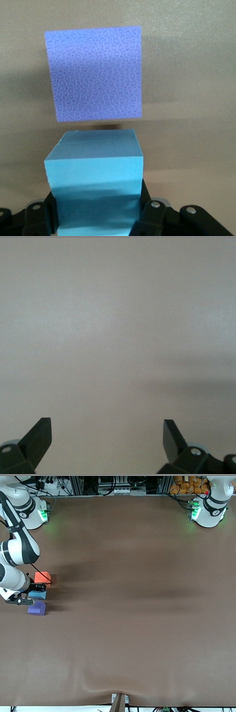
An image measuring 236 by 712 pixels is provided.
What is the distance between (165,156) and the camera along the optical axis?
212 mm

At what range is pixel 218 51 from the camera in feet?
0.58

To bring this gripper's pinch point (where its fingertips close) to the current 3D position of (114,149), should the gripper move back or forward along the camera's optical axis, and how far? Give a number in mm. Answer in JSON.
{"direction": "back", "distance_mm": 33}

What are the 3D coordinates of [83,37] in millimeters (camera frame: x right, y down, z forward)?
(-21, -49, 115)

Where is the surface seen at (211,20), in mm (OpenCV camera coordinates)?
(83, -86, 169)

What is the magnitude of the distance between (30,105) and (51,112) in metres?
0.02

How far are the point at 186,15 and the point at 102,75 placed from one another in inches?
4.08

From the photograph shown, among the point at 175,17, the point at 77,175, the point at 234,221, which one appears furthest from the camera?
the point at 234,221

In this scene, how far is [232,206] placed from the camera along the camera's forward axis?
23.7 centimetres

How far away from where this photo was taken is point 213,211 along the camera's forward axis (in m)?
0.24

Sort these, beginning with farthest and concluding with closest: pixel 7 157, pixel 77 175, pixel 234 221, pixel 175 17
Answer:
pixel 234 221 > pixel 7 157 > pixel 175 17 > pixel 77 175

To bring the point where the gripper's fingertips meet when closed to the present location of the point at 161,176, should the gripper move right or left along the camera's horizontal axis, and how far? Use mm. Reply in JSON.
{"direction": "right", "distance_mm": 65}

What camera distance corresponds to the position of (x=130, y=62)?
0.12 m

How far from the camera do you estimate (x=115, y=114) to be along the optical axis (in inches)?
5.20

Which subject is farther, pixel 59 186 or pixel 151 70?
pixel 151 70

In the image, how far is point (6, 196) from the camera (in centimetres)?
22.5

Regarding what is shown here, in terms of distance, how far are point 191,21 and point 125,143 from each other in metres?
0.12

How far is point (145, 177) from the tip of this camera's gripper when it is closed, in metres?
0.07

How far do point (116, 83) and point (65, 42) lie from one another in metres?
0.04

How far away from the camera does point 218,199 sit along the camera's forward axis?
0.23 meters

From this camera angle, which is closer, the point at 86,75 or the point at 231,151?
the point at 86,75

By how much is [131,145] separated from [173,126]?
3.24 inches

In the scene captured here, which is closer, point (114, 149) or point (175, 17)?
point (114, 149)

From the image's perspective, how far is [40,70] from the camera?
0.18 metres

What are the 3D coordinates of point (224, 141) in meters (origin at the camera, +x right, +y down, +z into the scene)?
(0.116, 0.026, 0.208)

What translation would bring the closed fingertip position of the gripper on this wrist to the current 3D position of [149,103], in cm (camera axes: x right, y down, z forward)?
(4.6, -7.5, 2.9)

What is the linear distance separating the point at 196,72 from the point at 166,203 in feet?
0.52
